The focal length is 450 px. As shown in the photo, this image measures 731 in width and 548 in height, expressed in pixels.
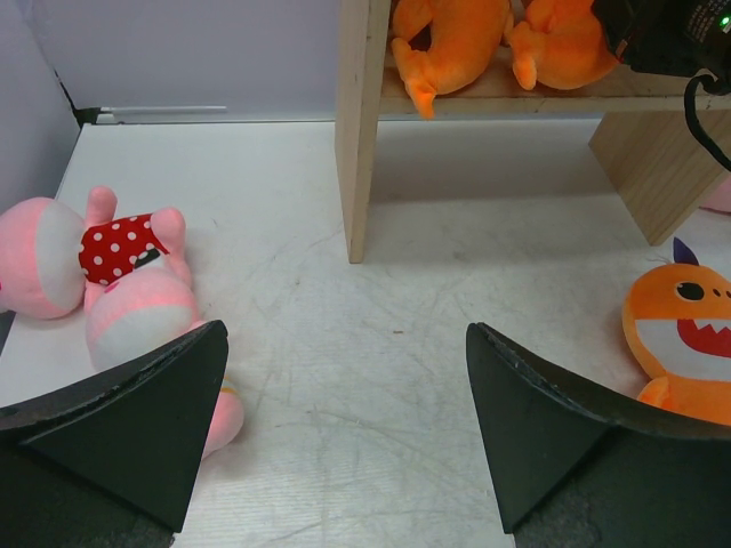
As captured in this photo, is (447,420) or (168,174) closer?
(447,420)

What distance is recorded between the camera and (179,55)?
60.3cm

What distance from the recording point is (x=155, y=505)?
9.9cm

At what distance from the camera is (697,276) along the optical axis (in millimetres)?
415

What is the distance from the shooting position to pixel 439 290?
0.505 meters

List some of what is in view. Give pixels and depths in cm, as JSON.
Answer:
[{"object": "polka-dot doll", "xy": [120, 246], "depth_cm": 43.4}]

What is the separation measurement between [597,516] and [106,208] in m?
0.486

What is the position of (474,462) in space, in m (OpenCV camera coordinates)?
(0.100, 0.165, 0.402)

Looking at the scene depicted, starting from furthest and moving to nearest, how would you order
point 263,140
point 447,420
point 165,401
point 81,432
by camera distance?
point 263,140
point 447,420
point 165,401
point 81,432

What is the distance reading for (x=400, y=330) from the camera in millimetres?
473

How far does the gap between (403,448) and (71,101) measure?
2.154 feet

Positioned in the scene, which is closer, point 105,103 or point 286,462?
point 286,462

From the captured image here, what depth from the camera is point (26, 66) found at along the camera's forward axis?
21.31 inches

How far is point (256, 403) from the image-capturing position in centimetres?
42.0

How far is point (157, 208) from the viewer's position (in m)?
0.545

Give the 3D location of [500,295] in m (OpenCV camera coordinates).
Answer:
(0.155, 0.018, 0.507)

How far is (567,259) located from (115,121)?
25.54 inches

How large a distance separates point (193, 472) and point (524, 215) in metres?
0.543
